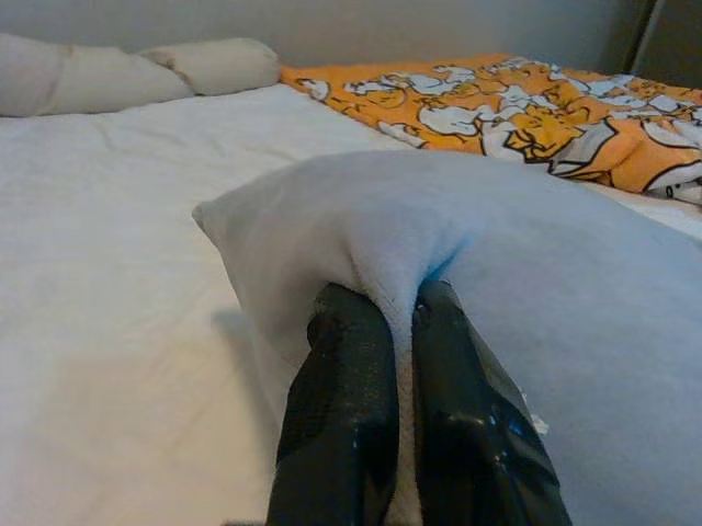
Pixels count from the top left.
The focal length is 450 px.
Input: Looking at this photo, what's the depth of pixel (542, 374)?
Output: about 9.9 cm
Input: Which lies at the greater depth: pixel (119, 373) or pixel (61, 162)?
Output: pixel (61, 162)
Input: Which lies at the greater depth: pixel (488, 103) or pixel (185, 172)?
Output: pixel (488, 103)
Input: Roughly how much farther back than pixel (449, 310) is pixel (476, 141)?
Output: about 65.6 cm
